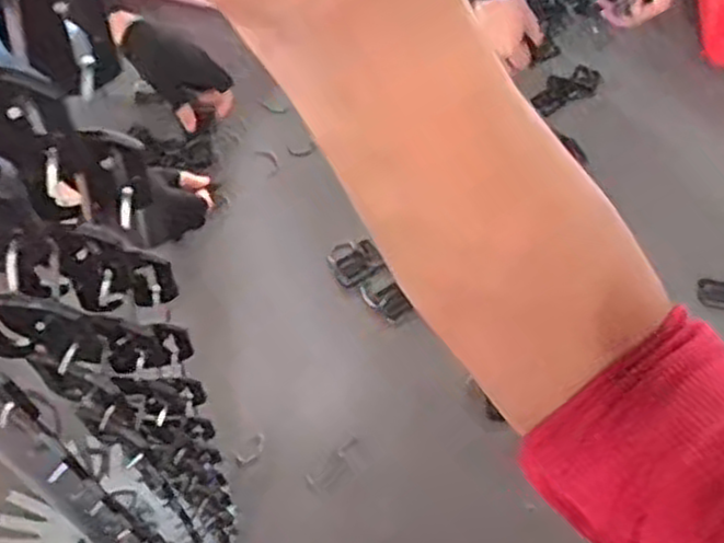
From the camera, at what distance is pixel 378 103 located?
21.8cm

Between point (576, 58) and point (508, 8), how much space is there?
0.547 ft

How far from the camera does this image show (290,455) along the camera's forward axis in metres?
0.820

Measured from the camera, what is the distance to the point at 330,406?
0.840 meters

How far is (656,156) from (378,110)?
35.97 inches

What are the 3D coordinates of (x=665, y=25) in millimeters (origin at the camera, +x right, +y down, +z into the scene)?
(437, -355, 1168)

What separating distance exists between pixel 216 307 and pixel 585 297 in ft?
1.943

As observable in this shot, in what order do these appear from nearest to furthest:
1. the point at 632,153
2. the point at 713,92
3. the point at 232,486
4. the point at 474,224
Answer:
the point at 474,224 < the point at 232,486 < the point at 632,153 < the point at 713,92

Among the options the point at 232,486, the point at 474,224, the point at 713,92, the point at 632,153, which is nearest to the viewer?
the point at 474,224

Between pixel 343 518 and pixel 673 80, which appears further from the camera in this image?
pixel 673 80

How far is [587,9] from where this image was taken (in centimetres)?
117.3

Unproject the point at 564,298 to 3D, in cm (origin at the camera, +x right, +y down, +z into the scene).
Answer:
(6.7, 0.9, 27.0)

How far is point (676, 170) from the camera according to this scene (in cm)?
103.8

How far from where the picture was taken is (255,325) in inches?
32.97

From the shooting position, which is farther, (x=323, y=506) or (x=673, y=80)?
(x=673, y=80)

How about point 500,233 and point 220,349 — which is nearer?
point 500,233

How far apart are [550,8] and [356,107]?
3.440ft

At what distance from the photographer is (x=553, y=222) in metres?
0.257

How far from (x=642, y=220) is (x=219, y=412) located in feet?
1.863

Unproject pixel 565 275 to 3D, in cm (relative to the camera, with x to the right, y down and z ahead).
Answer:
(6.7, 0.1, 26.7)

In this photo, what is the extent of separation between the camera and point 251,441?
0.815 meters

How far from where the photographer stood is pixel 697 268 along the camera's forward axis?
0.992 metres

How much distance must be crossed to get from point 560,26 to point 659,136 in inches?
9.00
